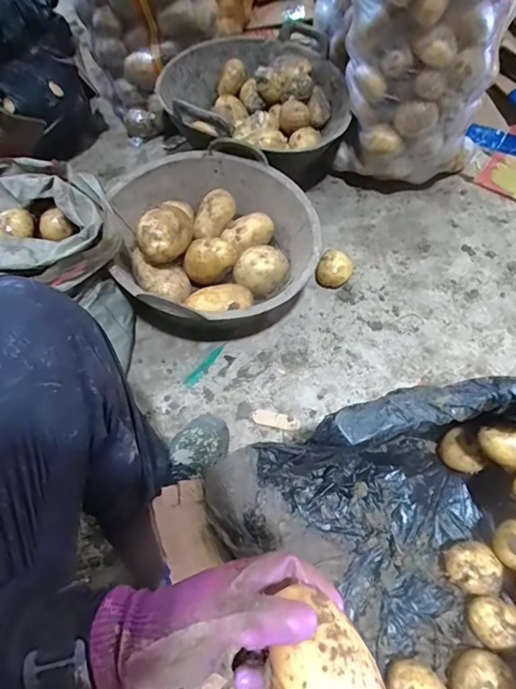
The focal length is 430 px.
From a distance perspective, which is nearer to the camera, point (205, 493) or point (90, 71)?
point (205, 493)

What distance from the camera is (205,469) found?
0.632 meters

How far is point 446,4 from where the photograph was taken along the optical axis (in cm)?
67.1

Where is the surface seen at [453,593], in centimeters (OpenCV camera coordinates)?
(27.5, 35.0, 61.2)

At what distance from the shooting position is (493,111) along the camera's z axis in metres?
1.022

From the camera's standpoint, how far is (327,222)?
94.8cm

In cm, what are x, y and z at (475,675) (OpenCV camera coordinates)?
(26.3, 40.1, 52.6)

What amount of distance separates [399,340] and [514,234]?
15.65 inches

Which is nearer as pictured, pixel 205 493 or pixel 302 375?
pixel 205 493

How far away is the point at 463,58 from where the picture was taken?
730mm

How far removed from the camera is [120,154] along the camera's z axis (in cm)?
104.0

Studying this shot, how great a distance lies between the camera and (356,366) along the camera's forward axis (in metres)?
0.794

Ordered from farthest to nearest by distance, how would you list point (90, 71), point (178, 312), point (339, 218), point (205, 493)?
point (90, 71) → point (339, 218) → point (178, 312) → point (205, 493)

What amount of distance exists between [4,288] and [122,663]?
25.7cm

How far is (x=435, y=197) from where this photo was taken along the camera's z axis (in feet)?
3.276

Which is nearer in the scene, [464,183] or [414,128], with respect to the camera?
[414,128]

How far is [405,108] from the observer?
2.635ft

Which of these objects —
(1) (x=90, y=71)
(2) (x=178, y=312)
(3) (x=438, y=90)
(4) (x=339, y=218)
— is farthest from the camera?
(1) (x=90, y=71)

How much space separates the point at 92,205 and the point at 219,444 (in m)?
0.403

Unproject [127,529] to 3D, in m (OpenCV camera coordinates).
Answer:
(-0.154, 0.219, 0.515)

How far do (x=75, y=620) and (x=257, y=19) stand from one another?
1.483 m

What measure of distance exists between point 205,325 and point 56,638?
1.865 ft

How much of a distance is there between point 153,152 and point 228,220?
0.389 meters
